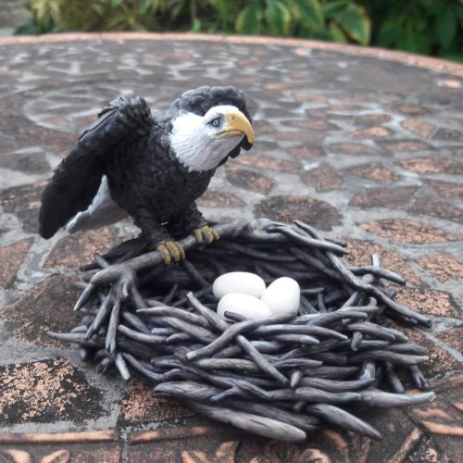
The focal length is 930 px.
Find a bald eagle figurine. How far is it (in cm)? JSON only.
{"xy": [148, 167], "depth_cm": 31.9}
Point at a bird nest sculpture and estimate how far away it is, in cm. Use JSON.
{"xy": [266, 350], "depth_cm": 28.5}
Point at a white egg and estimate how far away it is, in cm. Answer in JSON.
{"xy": [238, 284], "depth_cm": 31.6}
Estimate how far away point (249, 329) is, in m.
0.287
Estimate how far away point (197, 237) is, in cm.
33.6
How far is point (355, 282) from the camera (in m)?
0.319
